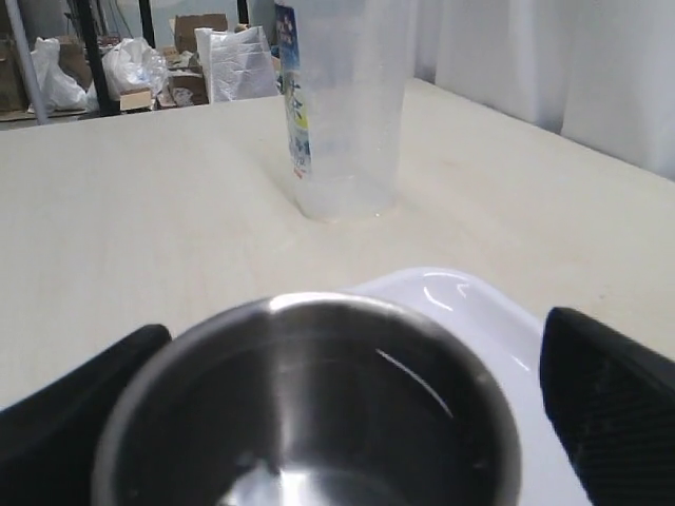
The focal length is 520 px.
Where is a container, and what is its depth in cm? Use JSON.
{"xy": [343, 50], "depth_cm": 27.6}
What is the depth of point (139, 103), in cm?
275.0
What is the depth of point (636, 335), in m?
0.235
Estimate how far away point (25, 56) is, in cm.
99.9
